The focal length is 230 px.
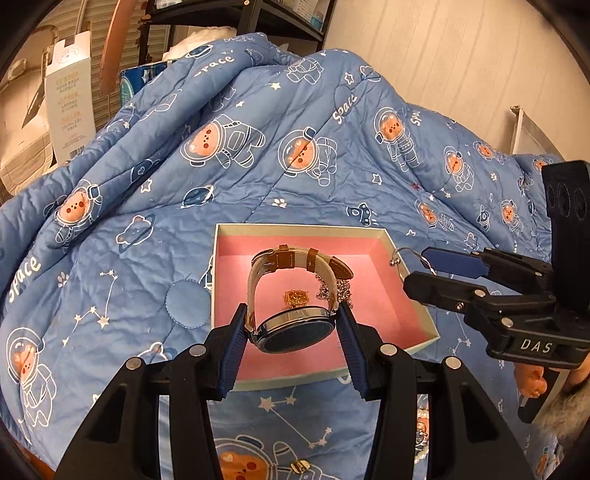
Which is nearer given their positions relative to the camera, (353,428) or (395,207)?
(353,428)

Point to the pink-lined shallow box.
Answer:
[413,314]

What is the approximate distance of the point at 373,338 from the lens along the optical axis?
8.5cm

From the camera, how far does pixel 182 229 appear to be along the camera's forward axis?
10.19 inches

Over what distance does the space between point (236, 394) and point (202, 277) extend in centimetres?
12.6

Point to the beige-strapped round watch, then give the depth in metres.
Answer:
(295, 328), 0.099 metres

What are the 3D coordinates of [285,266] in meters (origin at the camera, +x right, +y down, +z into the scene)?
(-0.005, 0.011, 0.144)

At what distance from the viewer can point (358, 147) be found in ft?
1.23

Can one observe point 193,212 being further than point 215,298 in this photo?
Yes

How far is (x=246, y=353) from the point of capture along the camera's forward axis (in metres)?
0.18

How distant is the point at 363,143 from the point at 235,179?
9.59 inches

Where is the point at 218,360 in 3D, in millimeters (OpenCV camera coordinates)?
(-28, 41, 72)

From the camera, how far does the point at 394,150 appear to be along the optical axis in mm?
385

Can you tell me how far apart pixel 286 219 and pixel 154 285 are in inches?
7.48

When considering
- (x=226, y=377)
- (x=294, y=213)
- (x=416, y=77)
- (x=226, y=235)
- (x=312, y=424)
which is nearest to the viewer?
(x=226, y=377)

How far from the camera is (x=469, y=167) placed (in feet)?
1.28

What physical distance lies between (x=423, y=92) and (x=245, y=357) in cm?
138.7

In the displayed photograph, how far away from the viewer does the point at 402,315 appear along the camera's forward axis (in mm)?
230

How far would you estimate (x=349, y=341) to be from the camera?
0.297 ft
